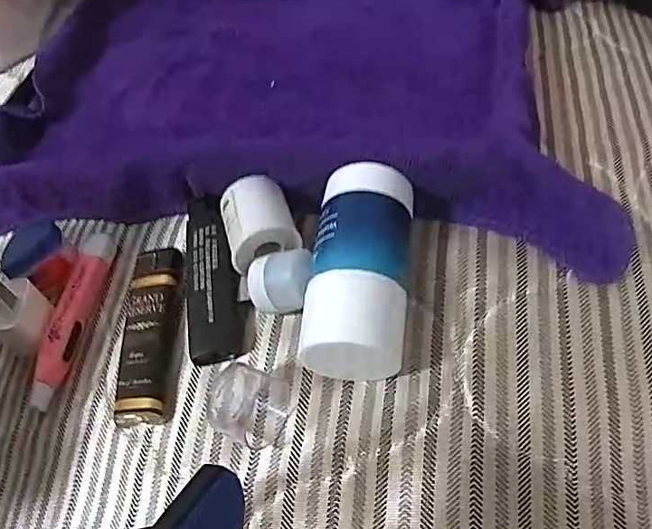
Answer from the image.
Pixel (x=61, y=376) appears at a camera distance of 23cm.
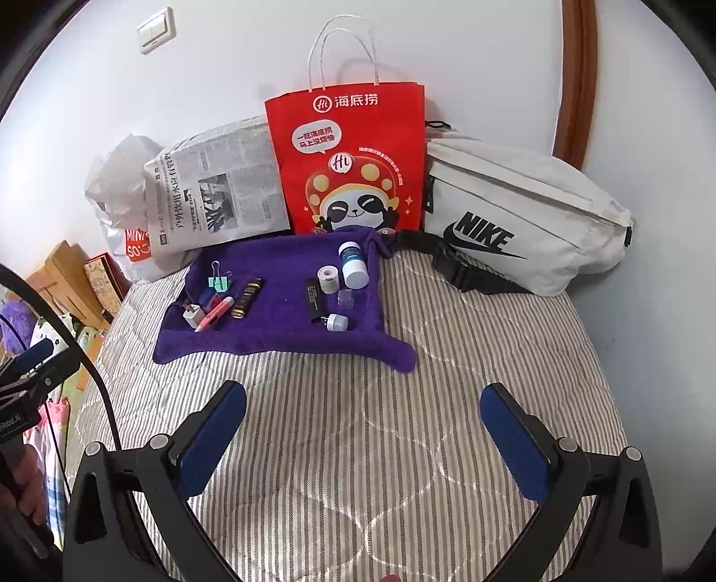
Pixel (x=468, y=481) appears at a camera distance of 23cm.
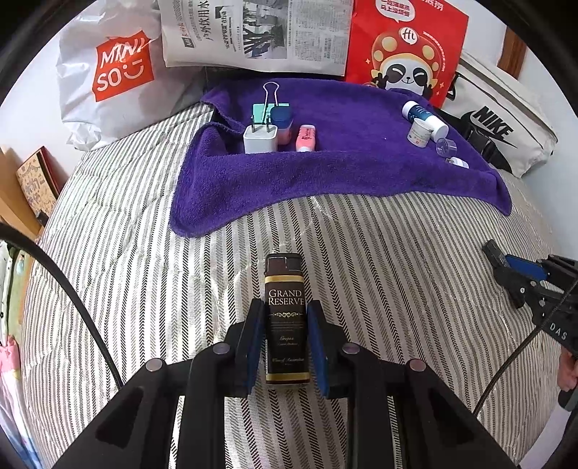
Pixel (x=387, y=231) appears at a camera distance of 16cm.
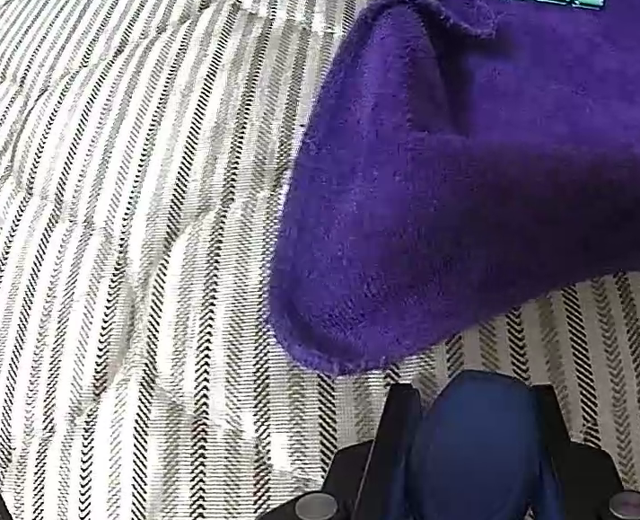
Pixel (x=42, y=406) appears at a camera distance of 14cm.
